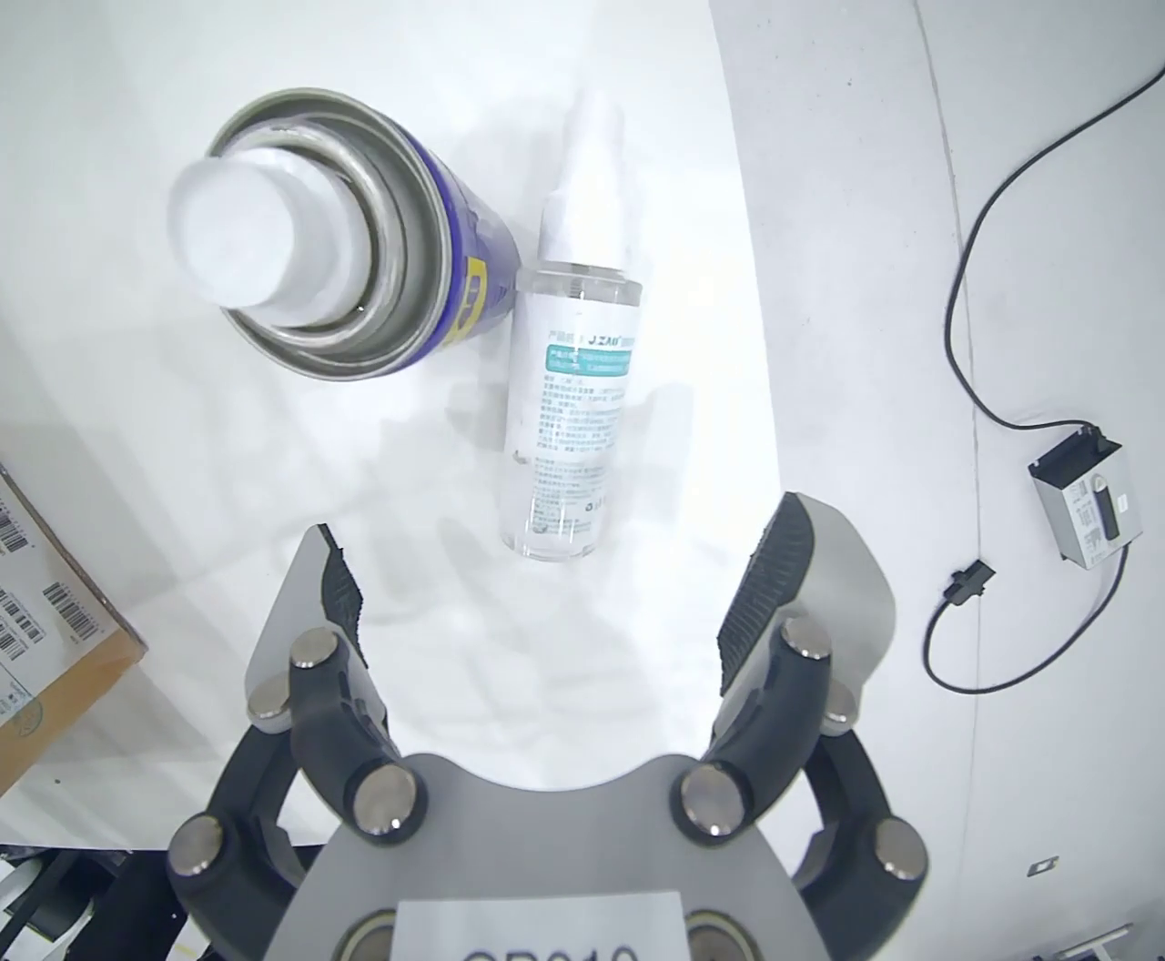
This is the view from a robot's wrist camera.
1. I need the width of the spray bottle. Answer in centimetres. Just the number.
4.0
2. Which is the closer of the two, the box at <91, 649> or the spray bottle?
spray bottle
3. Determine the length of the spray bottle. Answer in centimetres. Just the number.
15.5
